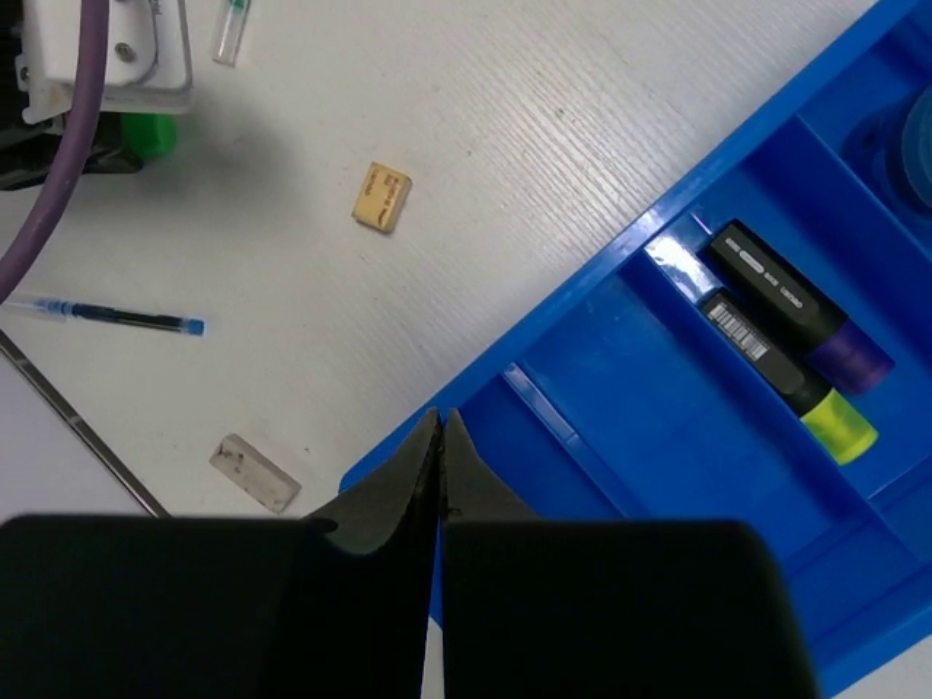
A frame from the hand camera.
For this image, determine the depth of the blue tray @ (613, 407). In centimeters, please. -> About 31.0 centimeters.
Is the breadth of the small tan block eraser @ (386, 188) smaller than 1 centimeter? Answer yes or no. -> no
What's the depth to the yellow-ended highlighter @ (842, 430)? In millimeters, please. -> That's 276 millimeters.
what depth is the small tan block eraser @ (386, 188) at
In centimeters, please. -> Approximately 31.1 centimeters.
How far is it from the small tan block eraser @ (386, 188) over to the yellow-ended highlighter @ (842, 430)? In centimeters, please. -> They're about 26.3 centimeters apart.
